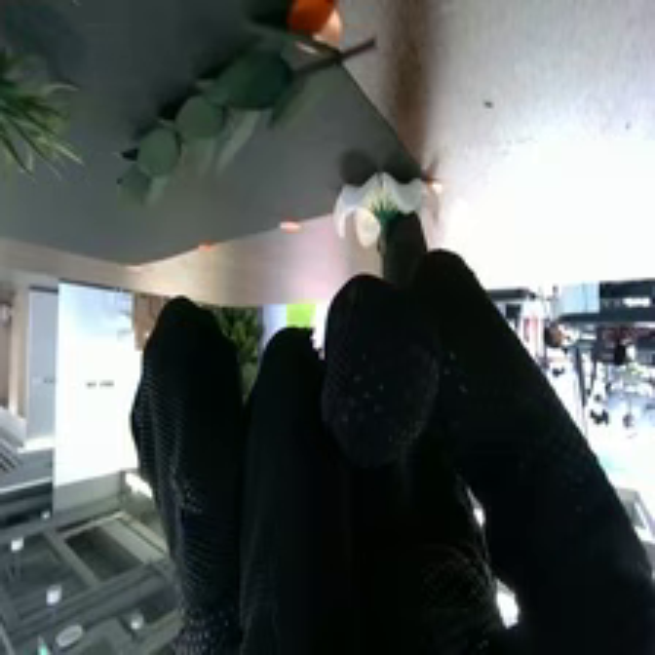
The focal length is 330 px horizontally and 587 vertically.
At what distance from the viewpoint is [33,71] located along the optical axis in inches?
3.65

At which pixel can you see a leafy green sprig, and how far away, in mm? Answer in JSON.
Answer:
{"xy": [206, 124], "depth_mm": 98}

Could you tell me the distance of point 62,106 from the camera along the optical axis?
4.18 inches

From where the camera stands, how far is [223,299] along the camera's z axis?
49.1cm

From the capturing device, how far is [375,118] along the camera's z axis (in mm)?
106

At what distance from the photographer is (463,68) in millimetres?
86

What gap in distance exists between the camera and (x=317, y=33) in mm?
80

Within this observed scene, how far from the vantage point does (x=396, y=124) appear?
0.11 m

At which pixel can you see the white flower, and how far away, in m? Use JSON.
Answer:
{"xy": [375, 200], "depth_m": 0.134}

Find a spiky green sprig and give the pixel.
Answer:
(30, 130)

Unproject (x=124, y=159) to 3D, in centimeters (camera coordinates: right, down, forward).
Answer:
(-8.5, -3.9, 13.6)

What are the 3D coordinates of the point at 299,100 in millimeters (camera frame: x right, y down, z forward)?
(-8, -33, 86)

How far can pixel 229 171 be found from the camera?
147mm
